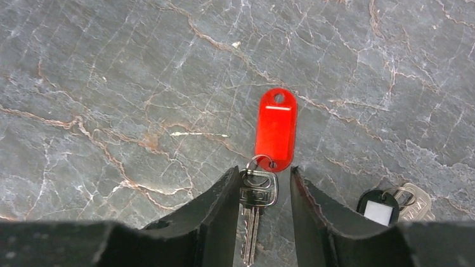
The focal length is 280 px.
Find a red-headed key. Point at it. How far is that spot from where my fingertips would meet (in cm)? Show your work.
Where the fingertips would meet: at (264, 173), depth: about 15.0 cm
Red-headed key: at (277, 115), depth: about 15.7 cm
Ahead = object depth - fingertip depth = 15.7 - 15.0 = 0.7 cm
Right of the fingertips: about 0.7 cm
Down from the fingertips: about -3.2 cm
Straight-line distance = sqrt(ahead^2 + right^2 + down^2) = sqrt(0.7^2 + 0.7^2 + (-3.2)^2) = 3.3 cm
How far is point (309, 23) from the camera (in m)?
0.17
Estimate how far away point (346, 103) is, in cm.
16.3
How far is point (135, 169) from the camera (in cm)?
15.8
